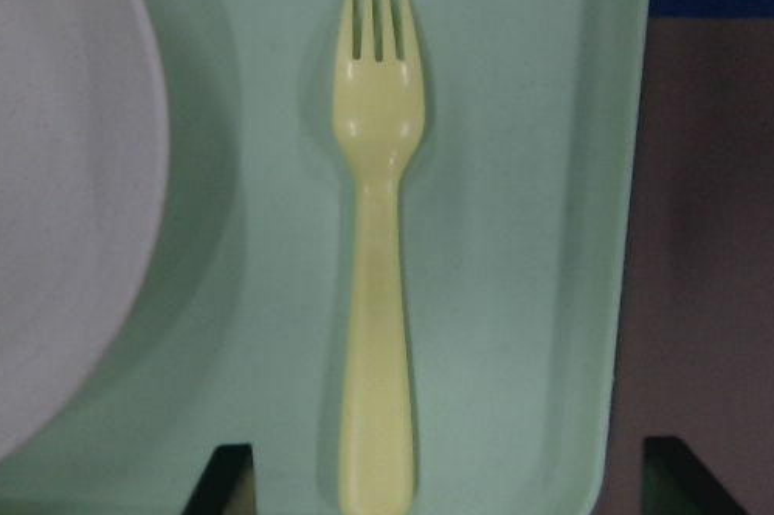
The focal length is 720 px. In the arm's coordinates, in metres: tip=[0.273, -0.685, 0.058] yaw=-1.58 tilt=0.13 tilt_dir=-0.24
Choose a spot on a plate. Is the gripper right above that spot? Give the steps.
Plate: at (31, 103)
Going straight down, the gripper lands at: (428, 408)
Gap right in the image: about -0.111 m
Gap up in the image: about 0.090 m
Image right, in the arm's axes = (cos(yaw), sin(yaw)) = (cos(-1.58), sin(-1.58)) = (-0.009, -1.000)
Image up, in the arm's axes = (-sin(yaw), cos(yaw)) = (1.000, -0.009)
Move = gap right * image right + gap up * image up = -0.111 * (-0.009, -1.000) + 0.090 * (1.000, -0.009) = (0.091, 0.110) m
Target = tip + move = (0.273, -0.685) + (0.091, 0.110) = (0.364, -0.575) m
Length of the move = sqrt(0.091^2 + 0.110^2) = 0.143 m
Lined up (within 0.02 m)? 0.143 >= 0.02, so no
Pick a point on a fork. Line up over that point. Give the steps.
Fork: at (379, 104)
Going straight down, the gripper lands at: (428, 408)
Gap right in the image: about -0.013 m
Gap up in the image: about 0.087 m
Image right, in the arm's axes = (cos(yaw), sin(yaw)) = (cos(-1.58), sin(-1.58)) = (-0.009, -1.000)
Image up, in the arm's axes = (-sin(yaw), cos(yaw)) = (1.000, -0.009)
Move = gap right * image right + gap up * image up = -0.013 * (-0.009, -1.000) + 0.087 * (1.000, -0.009) = (0.087, 0.012) m
Target = tip + move = (0.273, -0.685) + (0.087, 0.012) = (0.360, -0.673) m
Length of the move = sqrt(0.087^2 + 0.012^2) = 0.088 m
Lined up before moving (within 0.02 m)? 0.088 >= 0.02, so no
